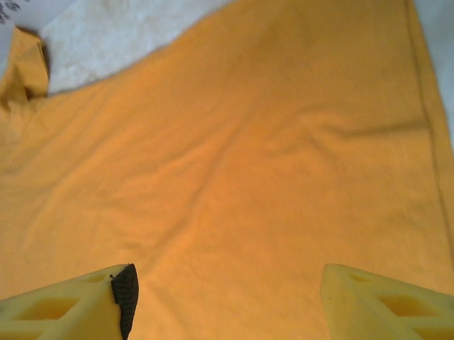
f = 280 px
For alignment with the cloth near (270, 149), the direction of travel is right.
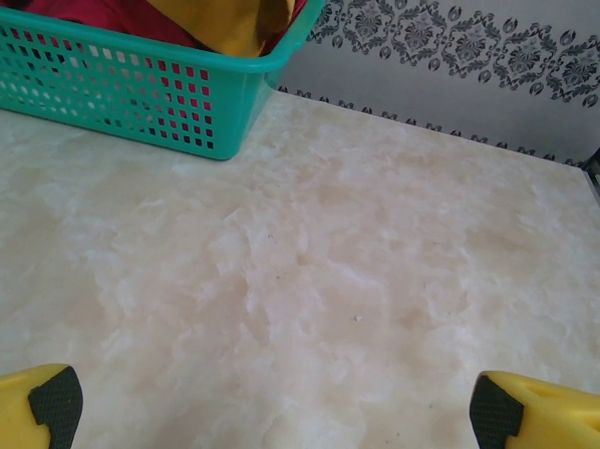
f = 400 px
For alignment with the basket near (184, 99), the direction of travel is left.
